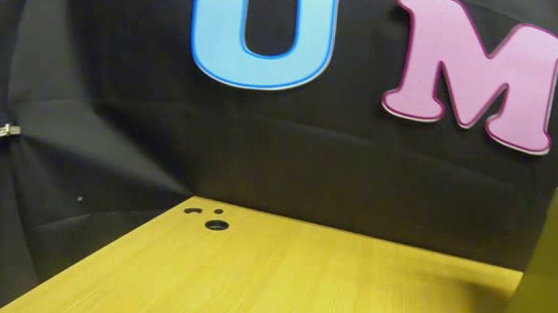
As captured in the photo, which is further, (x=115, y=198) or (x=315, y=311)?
(x=115, y=198)

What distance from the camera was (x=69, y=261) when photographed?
0.706 meters

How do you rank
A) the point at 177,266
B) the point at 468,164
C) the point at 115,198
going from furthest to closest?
the point at 115,198 > the point at 468,164 > the point at 177,266

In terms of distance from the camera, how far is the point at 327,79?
24.84 inches

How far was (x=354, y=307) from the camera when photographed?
46.9cm

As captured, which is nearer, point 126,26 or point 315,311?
point 315,311

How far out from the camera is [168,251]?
22.66 inches

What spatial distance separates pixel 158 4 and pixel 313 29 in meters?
0.351

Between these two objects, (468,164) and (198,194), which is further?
(198,194)

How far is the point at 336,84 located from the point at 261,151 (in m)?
0.230

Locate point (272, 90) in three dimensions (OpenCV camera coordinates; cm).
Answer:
(-1.1, -15.4, 66.4)

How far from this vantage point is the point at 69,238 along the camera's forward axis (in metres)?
0.710

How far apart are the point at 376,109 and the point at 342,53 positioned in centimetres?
13.8

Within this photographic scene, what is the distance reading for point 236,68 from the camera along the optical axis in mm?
657

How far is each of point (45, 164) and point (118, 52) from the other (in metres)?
0.355

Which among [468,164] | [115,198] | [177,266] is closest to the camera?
[177,266]

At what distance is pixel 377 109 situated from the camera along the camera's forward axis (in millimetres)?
623

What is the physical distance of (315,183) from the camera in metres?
0.713

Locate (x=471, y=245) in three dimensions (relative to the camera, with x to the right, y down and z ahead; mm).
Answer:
(443, 200, 634)

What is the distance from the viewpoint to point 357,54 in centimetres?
60.3

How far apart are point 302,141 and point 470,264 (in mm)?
527

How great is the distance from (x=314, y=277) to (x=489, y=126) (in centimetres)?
48.0

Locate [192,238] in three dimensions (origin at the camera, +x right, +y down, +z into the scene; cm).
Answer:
(-18.0, 19.0, 64.5)
